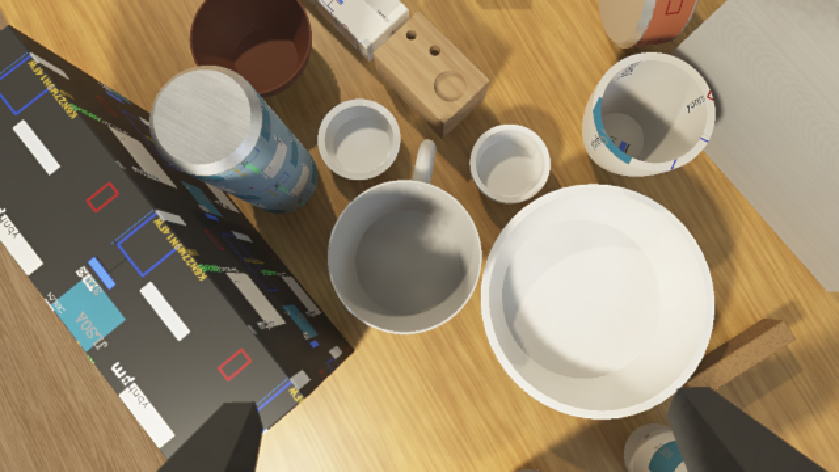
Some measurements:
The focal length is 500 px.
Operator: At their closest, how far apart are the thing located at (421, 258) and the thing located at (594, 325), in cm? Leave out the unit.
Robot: 0.7
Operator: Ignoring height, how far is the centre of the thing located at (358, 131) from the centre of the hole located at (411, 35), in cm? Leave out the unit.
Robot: 7.6
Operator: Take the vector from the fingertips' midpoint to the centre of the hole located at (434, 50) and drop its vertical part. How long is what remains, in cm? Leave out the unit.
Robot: 18.2
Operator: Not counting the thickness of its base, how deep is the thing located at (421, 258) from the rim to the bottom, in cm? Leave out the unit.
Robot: 6.7
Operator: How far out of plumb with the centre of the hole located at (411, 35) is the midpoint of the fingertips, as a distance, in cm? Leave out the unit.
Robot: 19.3
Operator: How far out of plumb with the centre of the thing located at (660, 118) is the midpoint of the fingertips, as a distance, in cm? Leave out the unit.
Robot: 18.6
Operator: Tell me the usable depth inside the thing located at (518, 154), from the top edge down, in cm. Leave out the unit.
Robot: 1.7
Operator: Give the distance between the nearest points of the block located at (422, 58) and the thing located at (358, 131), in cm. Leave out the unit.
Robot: 1.7
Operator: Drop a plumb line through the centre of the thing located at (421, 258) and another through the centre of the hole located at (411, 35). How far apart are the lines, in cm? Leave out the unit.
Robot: 15.1
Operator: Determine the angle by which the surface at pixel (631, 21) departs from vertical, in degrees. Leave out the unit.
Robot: 0
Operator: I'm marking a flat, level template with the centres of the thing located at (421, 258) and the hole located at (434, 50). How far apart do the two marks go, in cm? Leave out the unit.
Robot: 14.1
